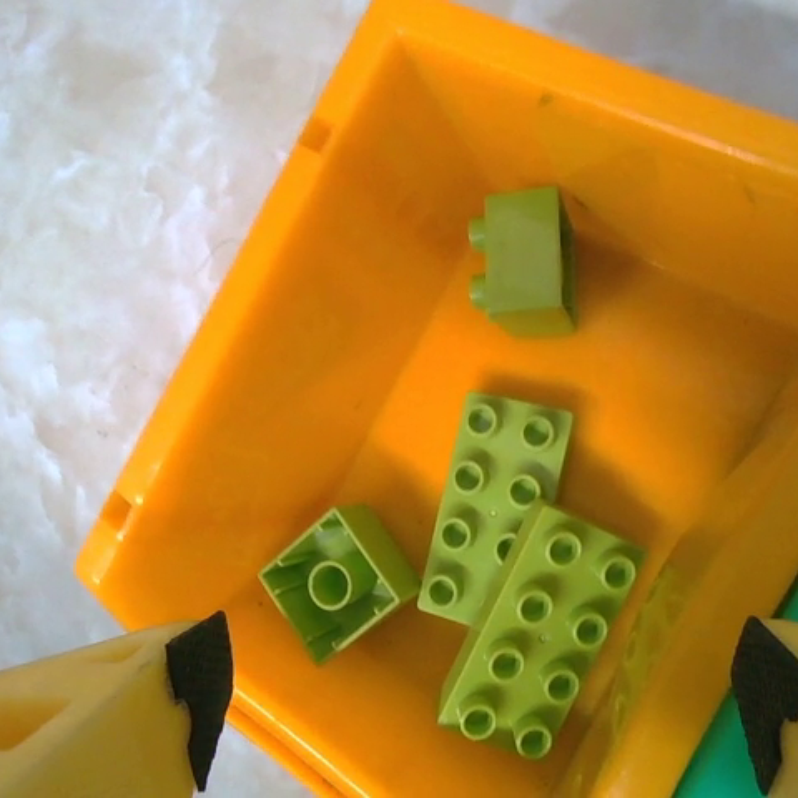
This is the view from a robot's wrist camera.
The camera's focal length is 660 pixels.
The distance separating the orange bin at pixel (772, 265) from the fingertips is 102mm.
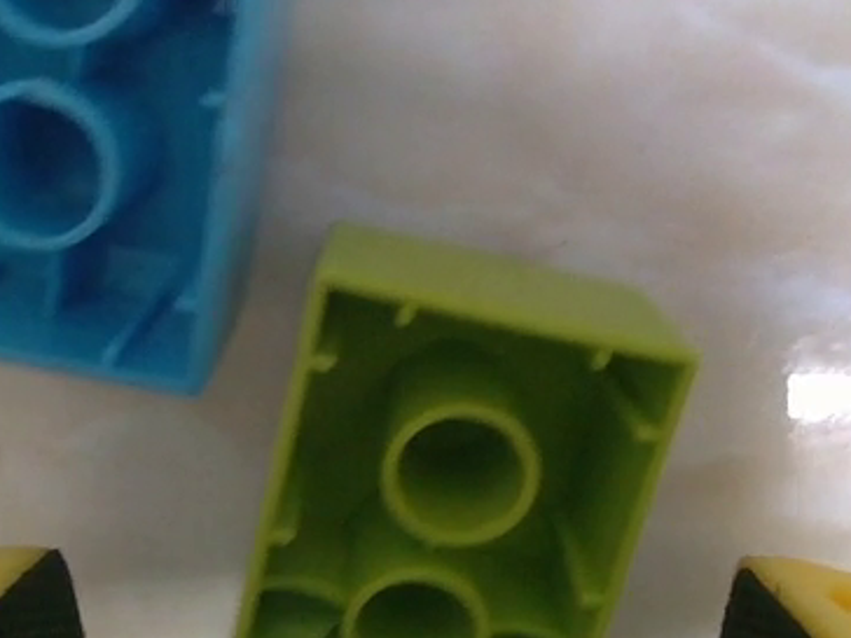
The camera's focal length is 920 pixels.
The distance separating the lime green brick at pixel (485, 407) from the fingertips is 29mm.
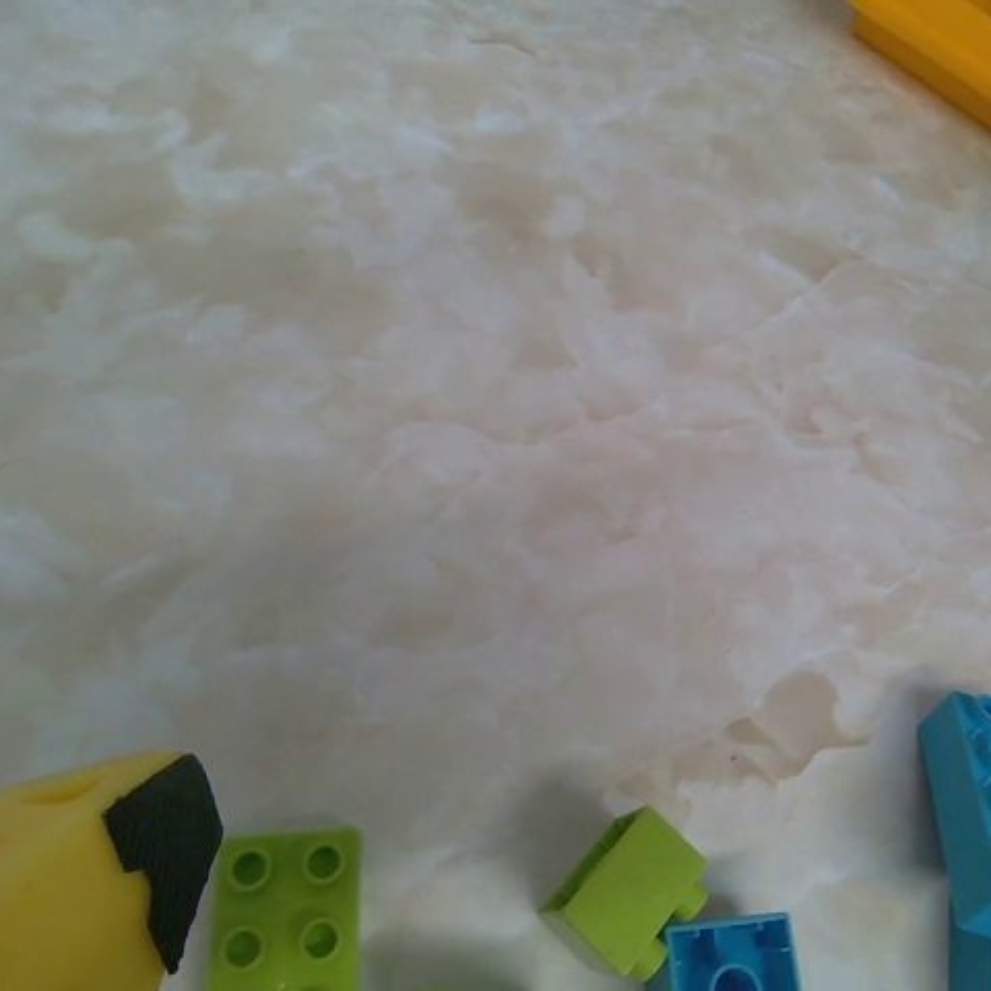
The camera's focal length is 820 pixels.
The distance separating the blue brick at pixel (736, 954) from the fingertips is 128mm.
